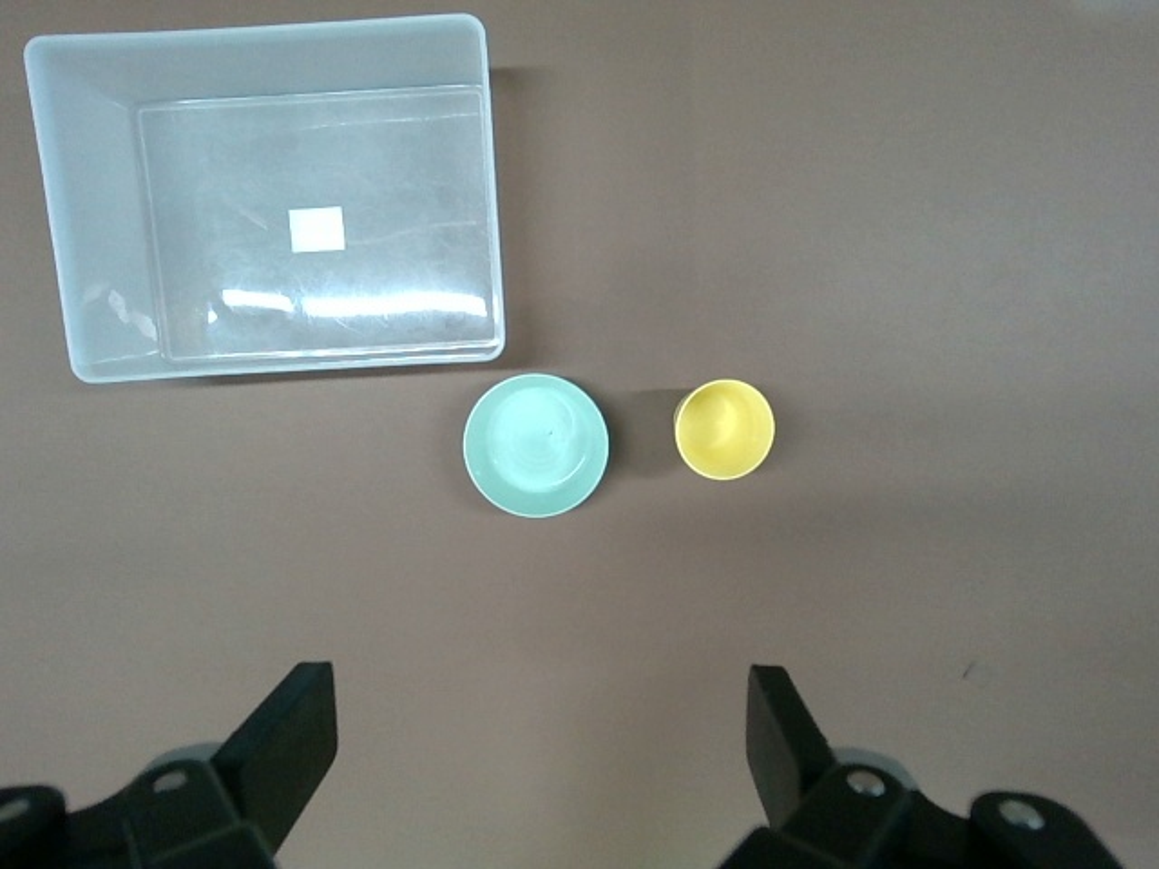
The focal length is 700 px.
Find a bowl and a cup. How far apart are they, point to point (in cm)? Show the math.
Bowl: pixel (536, 444), depth: about 61.9 cm
Cup: pixel (725, 429), depth: about 60.1 cm
Difference across the image: about 16.3 cm
Depth difference = 61.9 - 60.1 = 1.8 cm
Straight-line distance = sqrt(difference across the image^2 + depth difference^2) = sqrt(16.3^2 + 1.8^2) = 16.4 cm
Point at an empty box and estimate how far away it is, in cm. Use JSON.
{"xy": [100, 272], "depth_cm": 55.5}
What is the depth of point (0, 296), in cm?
59.3
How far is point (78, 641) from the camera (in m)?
0.632
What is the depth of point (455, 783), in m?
0.654
